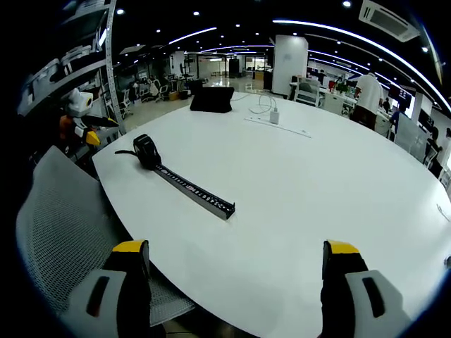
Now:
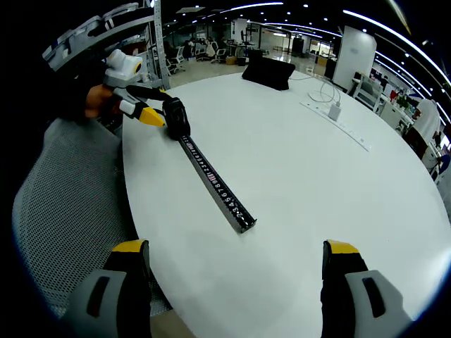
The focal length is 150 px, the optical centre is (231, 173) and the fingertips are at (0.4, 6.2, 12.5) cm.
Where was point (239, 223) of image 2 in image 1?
[223, 211]
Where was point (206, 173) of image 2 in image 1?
[185, 186]
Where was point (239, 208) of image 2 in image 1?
[219, 201]
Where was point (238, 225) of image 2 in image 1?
[223, 213]
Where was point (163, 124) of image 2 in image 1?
[136, 160]
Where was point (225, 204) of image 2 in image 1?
[208, 202]
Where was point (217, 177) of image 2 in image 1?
[194, 186]
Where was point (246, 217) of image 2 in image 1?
[226, 205]
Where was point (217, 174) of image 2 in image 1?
[193, 185]
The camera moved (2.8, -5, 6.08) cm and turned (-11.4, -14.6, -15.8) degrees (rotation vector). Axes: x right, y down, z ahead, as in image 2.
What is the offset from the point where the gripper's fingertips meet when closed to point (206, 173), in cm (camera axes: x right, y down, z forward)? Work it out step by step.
In image 1: (185, 186)
Lens distortion: small
Corrected for the turn = (185, 186) rotated by (11.4, 14.6, 15.8) degrees = (226, 149)
Shift in y = 149 − 173 = -24 px
Pixels from centre = 149 − 173 = -24 px
Depth = (focal length × move down − pixels from centre × move ahead) ÷ shift = (150 × (-5) − (-24) × 6.08) ÷ (-24) = (-750 − (-145.92)) ÷ (-24) = -604.08 ÷ (-24) = 25.2 cm
Right of the camera = (x − centre x) × depth ÷ focal length = (206 − 231) × 25.2 ÷ 150 = -4.2 cm
Down from the camera = (y − centre y) × depth ÷ focal length = (173 − 173) × 25.2 ÷ 150 = 0.0 cm
From the fingertips = (right, down, depth) − fingertips = (-4.2, 0.0, 25.2) − (0.4, 6.2, 12.5) = (-4.6, -6.2, 12.7) cm
Would the fingertips close on that exact spot? no
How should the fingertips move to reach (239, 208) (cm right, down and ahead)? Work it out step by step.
In image 1: (219, 201)
Lens distortion: small
Corrected for the turn = (219, 201) rotated by (11.4, 14.6, 15.8) degrees = (254, 172)
Shift in y = 172 − 208 = -36 px
Pixels from centre = 172 − 173 = -1 px
Depth = (focal length × move down − pixels from centre × move ahead) ÷ shift = (150 × (-5) − (-1) × 6.08) ÷ (-36) = (-750 − (-6.08)) ÷ (-36) = -743.92 ÷ (-36) = 20.7 cm
Right of the camera = (x − centre x) × depth ÷ focal length = (239 − 231) × 20.7 ÷ 150 = 1.1 cm
Down from the camera = (y − centre y) × depth ÷ focal length = (208 − 173) × 20.7 ÷ 150 = 4.8 cm
From the fingertips = (right, down, depth) − fingertips = (1.1, 4.8, 20.7) − (0.4, 6.2, 12.5) = (0.7, -1.4, 8.2) cm
Would the fingertips close on that exact spot? no
